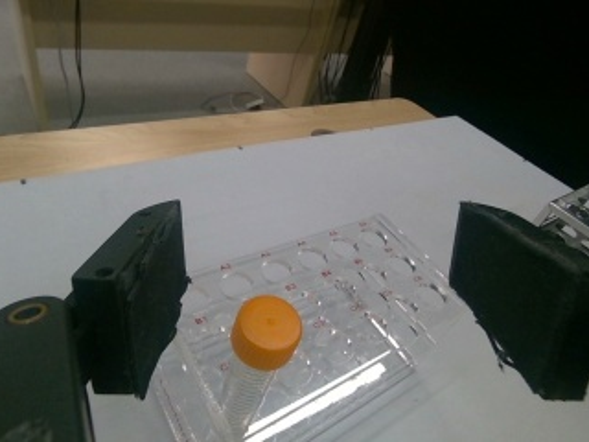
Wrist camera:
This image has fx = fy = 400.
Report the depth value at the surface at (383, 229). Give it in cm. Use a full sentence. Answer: From where the picture was taken, the surface at (383, 229) is about 25.4 centimetres away.
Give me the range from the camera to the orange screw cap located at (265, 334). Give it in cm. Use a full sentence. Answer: Judging by eye, the orange screw cap located at (265, 334) is 11.8 centimetres from the camera.
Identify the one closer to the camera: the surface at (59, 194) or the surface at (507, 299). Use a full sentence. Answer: From the camera's viewpoint, the closer of the surface at (59, 194) and the surface at (507, 299) is the surface at (507, 299).
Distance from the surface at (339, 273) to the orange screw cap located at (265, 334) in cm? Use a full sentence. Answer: The Euclidean distance from the orange screw cap located at (265, 334) to the surface at (339, 273) measures 10.4 centimetres.
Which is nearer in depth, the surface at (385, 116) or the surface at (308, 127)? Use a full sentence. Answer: Depth-wise, of the surface at (385, 116) and the surface at (308, 127), the nearer is the surface at (308, 127).
